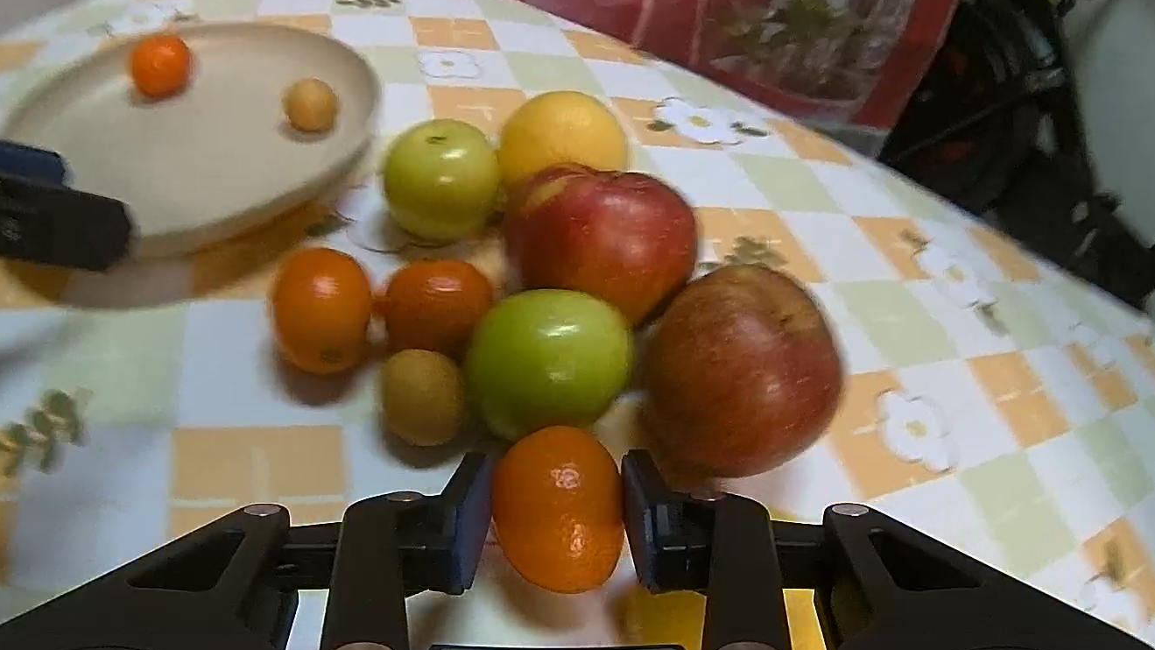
If the green apple located at (550,375) started tipping sideways toward the big red apple located at (741,369), which side of the green apple located at (550,375), right or left as the camera sees it, would need a brace?
=> right
Which horizontal direction in the camera image points from the green apple located at (550,375) toward the big red apple located at (741,369): right or left?
=> right
A scan reads the image's pixels row by row starting from the bottom. Which does it reach first, the green apple located at (550,375) or the small mandarin located at (559,522)?
=> the small mandarin
